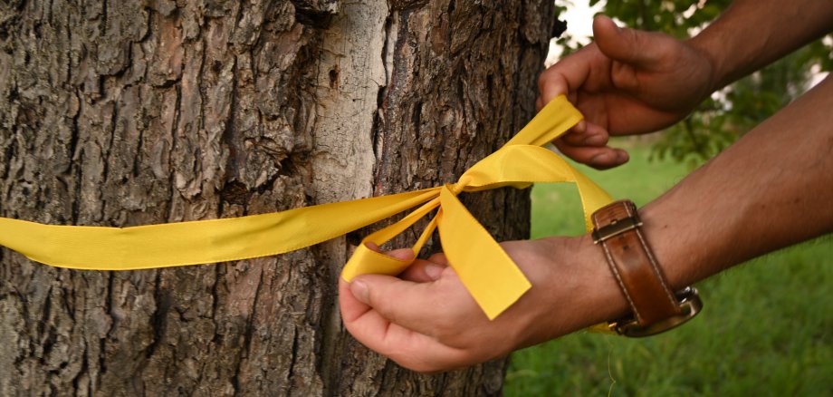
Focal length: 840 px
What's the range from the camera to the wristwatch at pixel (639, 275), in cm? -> Roughly 38.0 cm.
